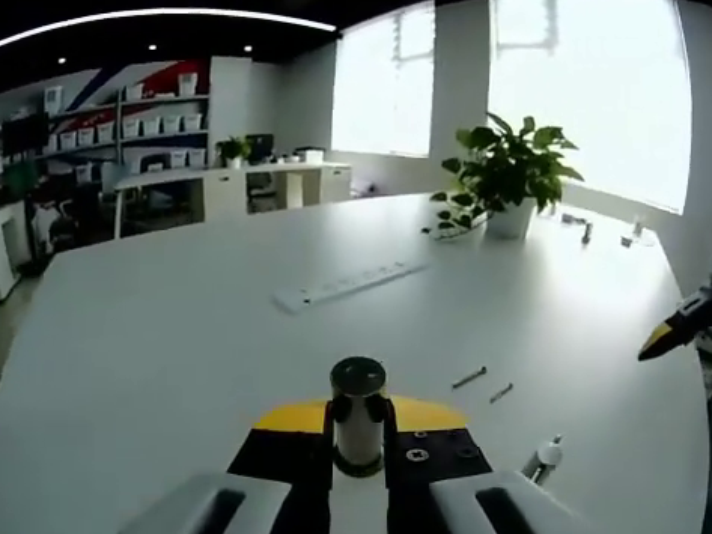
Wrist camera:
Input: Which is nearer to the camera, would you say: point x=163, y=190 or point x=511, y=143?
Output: Point x=511, y=143
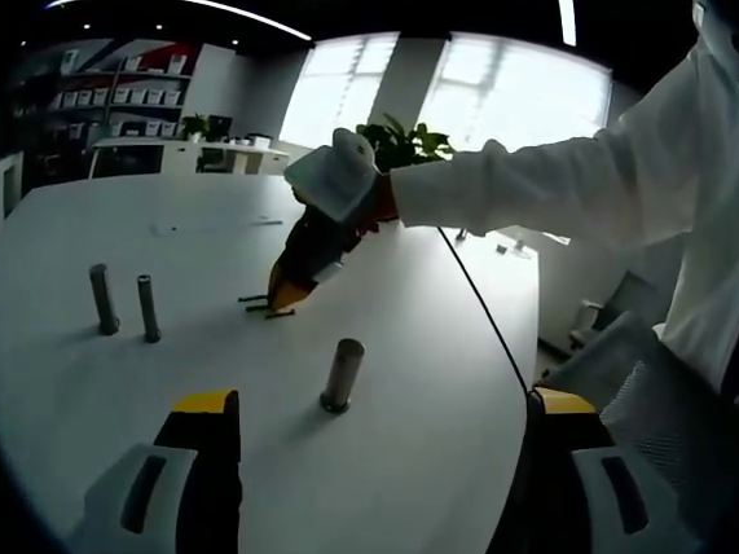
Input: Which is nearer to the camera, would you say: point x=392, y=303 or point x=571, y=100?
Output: Point x=392, y=303
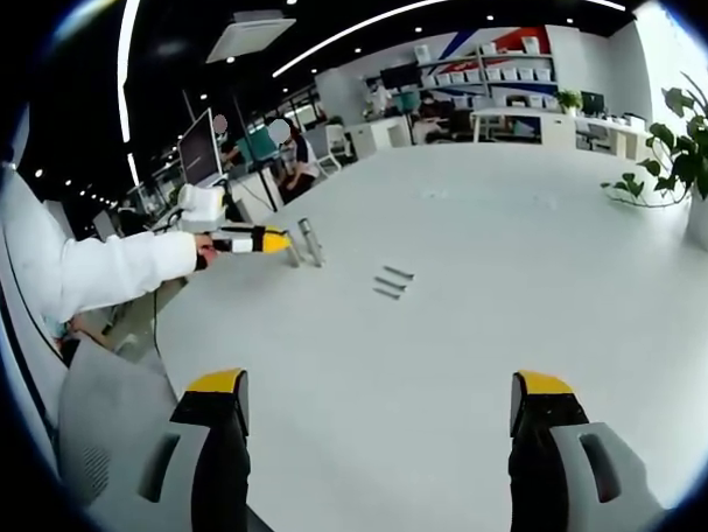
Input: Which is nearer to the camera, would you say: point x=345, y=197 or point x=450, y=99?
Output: Point x=345, y=197
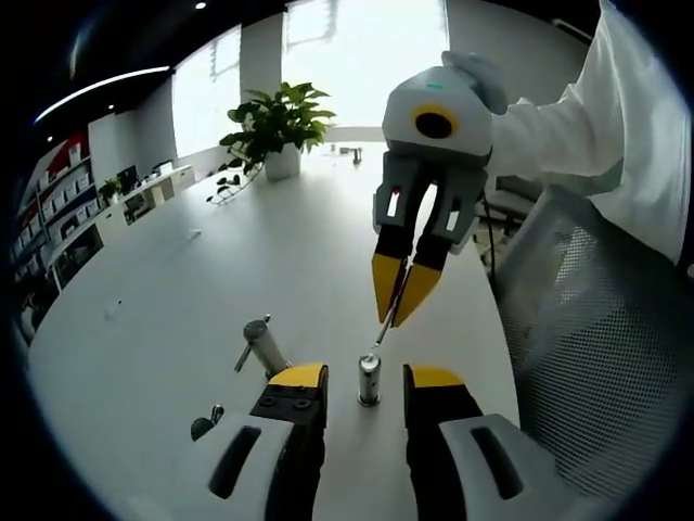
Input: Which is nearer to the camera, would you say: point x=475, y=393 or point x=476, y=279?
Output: Point x=475, y=393
